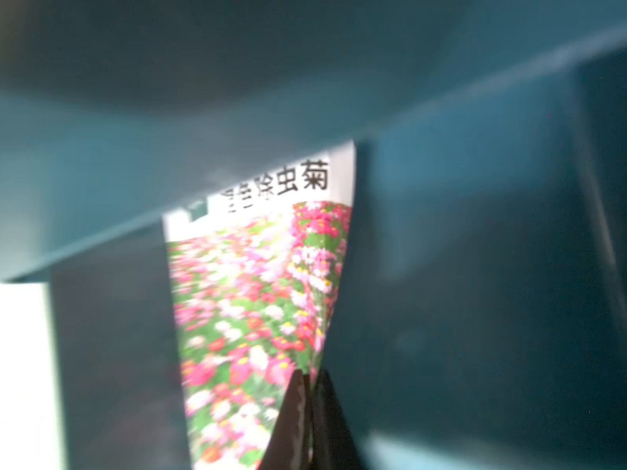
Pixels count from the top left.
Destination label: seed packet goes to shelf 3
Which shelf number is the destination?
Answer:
Shelf 3
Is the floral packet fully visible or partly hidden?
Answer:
It is partly hidden, with its top corner covered by a blurry dark teal surface.
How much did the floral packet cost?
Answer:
The photo doesn't show its price, so I can't tell.
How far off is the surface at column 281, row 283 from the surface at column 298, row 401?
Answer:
about 4.2cm
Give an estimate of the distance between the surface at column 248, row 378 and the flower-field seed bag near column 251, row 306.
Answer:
about 2.9cm
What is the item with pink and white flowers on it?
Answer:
It looks like a flower seed packet with Chinese writing at the top.
